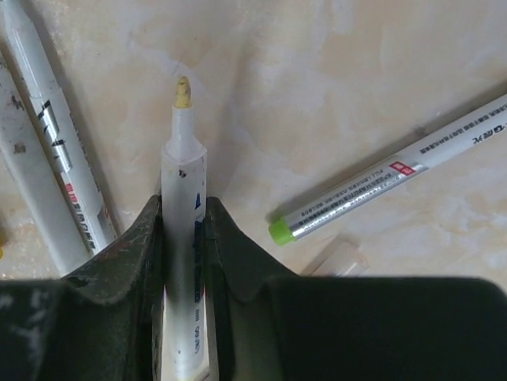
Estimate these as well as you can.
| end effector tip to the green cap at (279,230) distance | 3.7 centimetres |
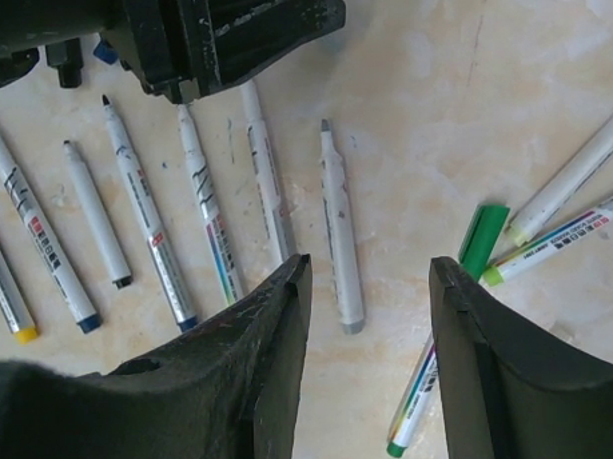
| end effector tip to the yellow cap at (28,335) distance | 23.6 centimetres |
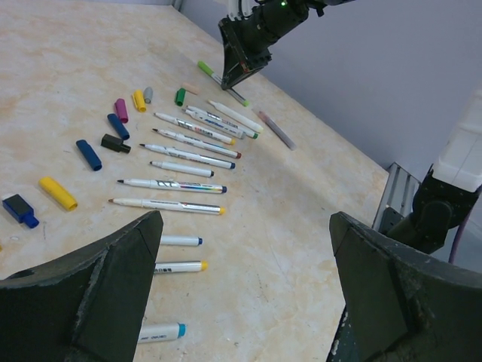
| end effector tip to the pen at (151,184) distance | 22.6 centimetres |
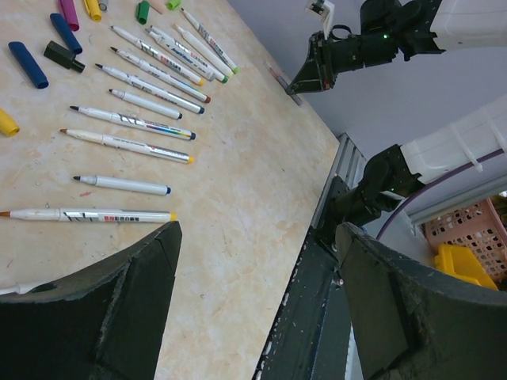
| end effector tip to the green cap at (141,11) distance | 40.5 centimetres |
